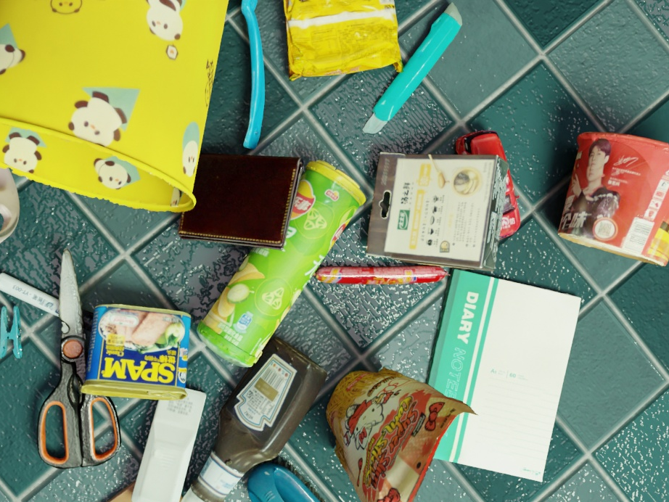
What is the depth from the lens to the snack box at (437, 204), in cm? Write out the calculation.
Edge pixels: (371, 209), (503, 209)
Physical size across the line of sight: about 13.7 cm
Apparent size = 503 - 371 = 132 px
Focal length: about 670 px
Depth = focal length * physical size / apparent size = 670 * 13.7 / 132 = 69.5 cm
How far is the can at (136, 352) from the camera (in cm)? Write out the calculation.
Edge pixels: (87, 352), (188, 352)
Physical size across the line of sight: about 10.1 cm
Apparent size = 188 - 87 = 101 px
Depth = focal length * physical size / apparent size = 670 * 10.1 / 101 = 67.0 cm
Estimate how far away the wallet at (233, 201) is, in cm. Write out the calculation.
Edge pixels: (182, 214), (290, 214)
Physical size across the line of sight: about 11.0 cm
Apparent size = 290 - 182 = 108 px
Depth = focal length * physical size / apparent size = 670 * 11.0 / 108 = 68.2 cm
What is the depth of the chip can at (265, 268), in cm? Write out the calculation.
Edge pixels: (343, 172), (217, 355)
Physical size across the line of sight: about 22.8 cm
Apparent size = sqrt((343 - 217)^2 + (355 - 172)^2) = 222 px
Depth = focal length * physical size / apparent size = 670 * 22.8 / 222 = 68.8 cm
